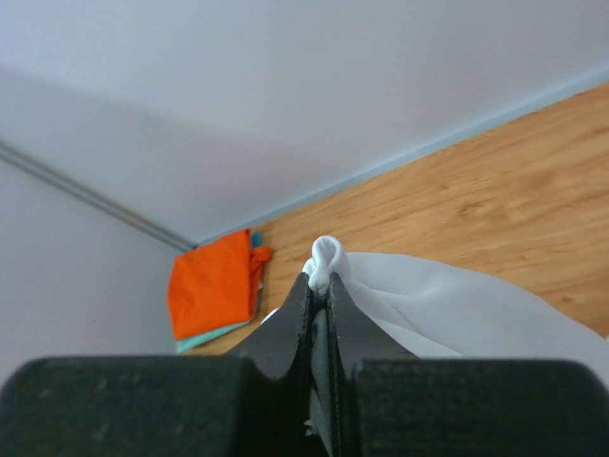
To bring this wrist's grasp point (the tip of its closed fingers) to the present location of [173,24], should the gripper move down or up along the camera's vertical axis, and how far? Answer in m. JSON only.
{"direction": "up", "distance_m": 0.317}

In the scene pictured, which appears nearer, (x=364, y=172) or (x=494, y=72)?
(x=494, y=72)

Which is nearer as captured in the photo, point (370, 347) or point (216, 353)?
point (370, 347)

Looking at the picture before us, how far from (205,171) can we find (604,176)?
73.0 centimetres

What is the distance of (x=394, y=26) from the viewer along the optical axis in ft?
1.92

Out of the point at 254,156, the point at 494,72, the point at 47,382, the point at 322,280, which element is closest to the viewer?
the point at 47,382

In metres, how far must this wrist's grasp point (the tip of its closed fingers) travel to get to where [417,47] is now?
0.57

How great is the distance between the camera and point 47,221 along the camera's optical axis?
0.89m

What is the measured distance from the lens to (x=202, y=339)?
2.983ft

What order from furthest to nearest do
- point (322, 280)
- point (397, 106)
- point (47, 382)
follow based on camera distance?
point (397, 106)
point (322, 280)
point (47, 382)

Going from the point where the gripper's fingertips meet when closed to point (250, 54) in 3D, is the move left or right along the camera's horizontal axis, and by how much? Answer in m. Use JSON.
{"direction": "left", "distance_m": 0.091}

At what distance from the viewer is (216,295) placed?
0.87 meters

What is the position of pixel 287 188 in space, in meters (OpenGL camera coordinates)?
(-0.039, 0.091, -0.939)

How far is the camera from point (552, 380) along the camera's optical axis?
0.101 ft

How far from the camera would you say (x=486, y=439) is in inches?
1.12

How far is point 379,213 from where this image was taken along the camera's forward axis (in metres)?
0.78

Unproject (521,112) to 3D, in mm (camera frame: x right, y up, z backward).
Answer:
(376, 201, -685)

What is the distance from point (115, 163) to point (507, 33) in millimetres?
781

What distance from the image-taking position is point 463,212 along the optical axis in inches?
26.40

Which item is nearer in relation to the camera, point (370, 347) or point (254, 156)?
point (370, 347)

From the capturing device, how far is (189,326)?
886 millimetres

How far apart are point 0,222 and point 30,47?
0.36 m

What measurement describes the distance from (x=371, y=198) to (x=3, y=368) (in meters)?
0.74

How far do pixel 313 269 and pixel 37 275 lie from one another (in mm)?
895

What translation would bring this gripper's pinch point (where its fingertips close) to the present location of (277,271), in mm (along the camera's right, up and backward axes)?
(-64, -76, -743)

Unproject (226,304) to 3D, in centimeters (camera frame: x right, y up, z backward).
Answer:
(-15.9, -15.6, -85.1)

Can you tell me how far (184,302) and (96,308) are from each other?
19.9 cm
